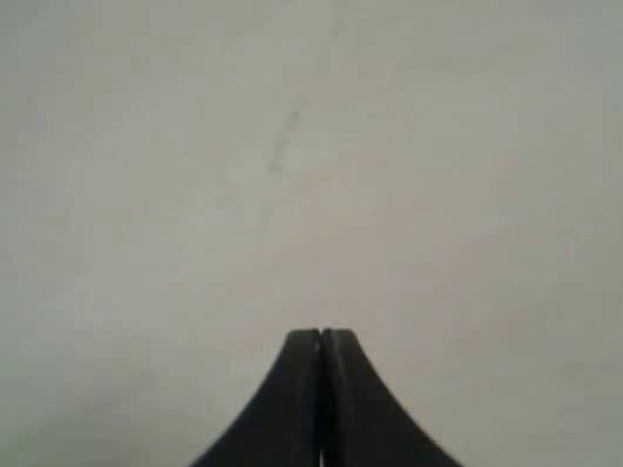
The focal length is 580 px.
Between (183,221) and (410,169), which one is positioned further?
(183,221)

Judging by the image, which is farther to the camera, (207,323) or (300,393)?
(207,323)

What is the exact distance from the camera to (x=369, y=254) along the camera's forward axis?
189mm

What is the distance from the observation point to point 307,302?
0.664 feet

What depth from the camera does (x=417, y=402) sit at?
18.1 centimetres

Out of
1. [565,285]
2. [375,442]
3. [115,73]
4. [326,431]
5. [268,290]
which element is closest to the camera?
[375,442]

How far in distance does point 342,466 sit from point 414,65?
137 millimetres

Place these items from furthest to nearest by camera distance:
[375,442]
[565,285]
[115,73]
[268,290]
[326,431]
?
[115,73] > [268,290] > [565,285] > [326,431] > [375,442]

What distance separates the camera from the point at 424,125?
178 mm

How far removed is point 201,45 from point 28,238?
5.43 inches

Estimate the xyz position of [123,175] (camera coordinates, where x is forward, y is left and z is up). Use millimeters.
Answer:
(253, 82, 25)

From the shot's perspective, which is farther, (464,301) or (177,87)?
(177,87)

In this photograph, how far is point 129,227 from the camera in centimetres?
25.2

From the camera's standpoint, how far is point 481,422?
0.171 m

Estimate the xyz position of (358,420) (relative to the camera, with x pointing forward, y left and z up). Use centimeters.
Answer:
(8.2, -0.7, -2.6)

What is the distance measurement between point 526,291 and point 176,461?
6.19 inches

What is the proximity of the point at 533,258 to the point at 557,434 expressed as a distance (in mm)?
48

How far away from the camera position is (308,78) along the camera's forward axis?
0.201m

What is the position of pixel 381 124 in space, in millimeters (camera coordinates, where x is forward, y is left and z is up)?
(186, -23, 35)

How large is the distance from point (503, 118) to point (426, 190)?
0.030 metres

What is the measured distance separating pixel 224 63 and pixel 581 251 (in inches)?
5.62

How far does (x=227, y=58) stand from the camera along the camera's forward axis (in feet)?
0.725

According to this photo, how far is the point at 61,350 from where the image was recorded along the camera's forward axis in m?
0.278
